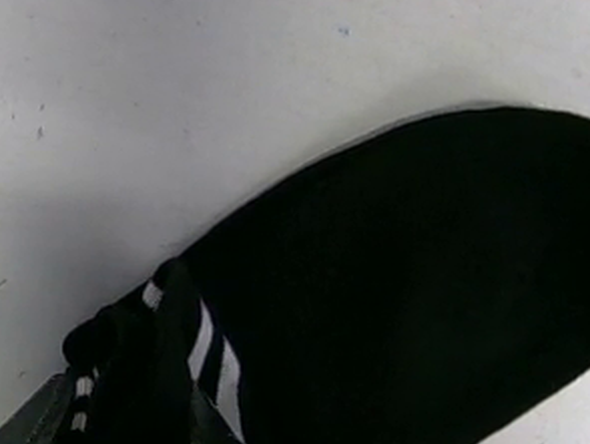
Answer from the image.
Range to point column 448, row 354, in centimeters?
17.8

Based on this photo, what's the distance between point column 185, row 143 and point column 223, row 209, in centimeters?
1.5

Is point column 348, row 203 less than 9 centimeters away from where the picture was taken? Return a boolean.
False

